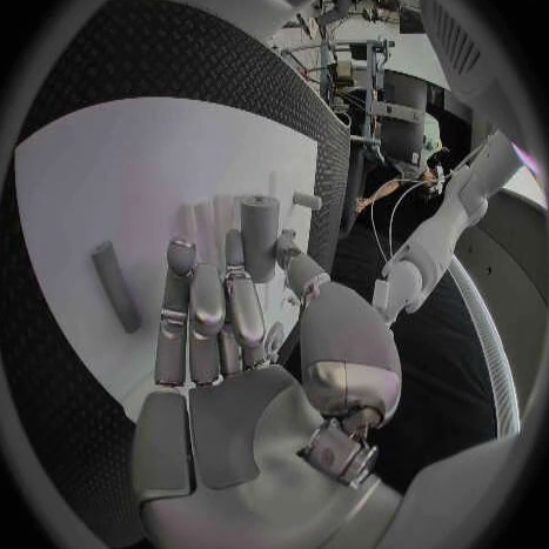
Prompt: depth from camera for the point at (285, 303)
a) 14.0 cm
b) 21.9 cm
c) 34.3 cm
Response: c

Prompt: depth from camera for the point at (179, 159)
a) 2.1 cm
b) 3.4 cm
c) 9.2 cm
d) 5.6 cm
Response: c

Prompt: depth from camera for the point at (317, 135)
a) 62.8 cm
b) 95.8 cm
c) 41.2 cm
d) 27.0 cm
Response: d

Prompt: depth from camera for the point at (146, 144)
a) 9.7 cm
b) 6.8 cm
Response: b

